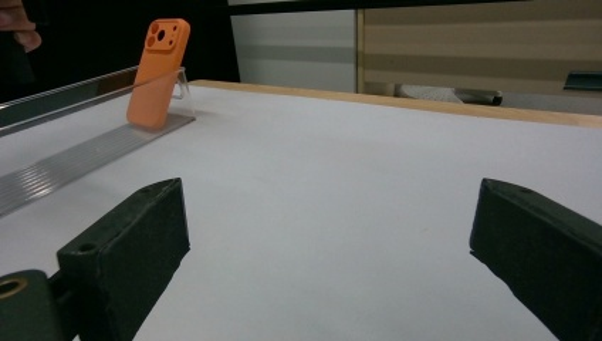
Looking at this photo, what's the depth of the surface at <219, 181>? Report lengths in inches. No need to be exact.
12 in
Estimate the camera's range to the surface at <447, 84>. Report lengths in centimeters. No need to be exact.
136 cm
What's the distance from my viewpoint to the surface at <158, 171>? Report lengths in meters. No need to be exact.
0.33 m
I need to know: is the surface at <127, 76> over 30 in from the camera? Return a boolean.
False
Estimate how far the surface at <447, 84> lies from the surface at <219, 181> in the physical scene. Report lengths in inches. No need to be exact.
53 in
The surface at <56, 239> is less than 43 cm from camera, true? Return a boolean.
True
